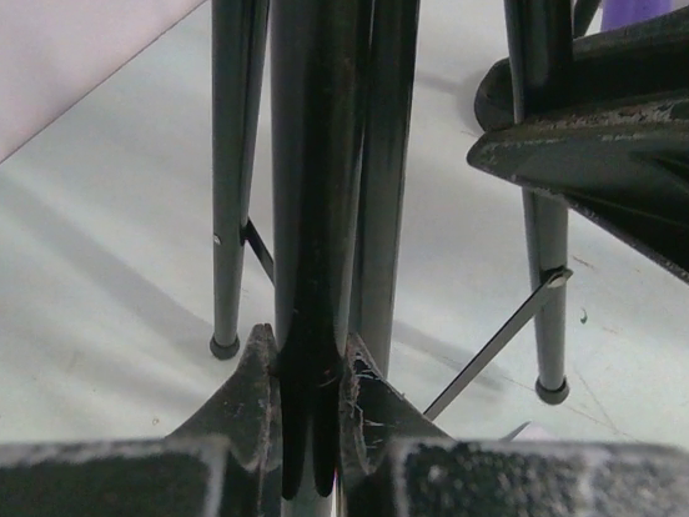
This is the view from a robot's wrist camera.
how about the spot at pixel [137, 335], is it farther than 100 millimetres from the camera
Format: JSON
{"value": true}
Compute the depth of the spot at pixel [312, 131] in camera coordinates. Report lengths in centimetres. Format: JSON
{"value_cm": 7.2}
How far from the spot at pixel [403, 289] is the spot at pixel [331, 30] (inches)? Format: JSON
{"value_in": 12.8}
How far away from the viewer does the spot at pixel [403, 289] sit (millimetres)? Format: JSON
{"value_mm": 383}
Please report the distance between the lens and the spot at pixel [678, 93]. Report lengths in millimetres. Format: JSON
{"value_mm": 117}
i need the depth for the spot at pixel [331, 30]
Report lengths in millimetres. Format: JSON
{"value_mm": 65}
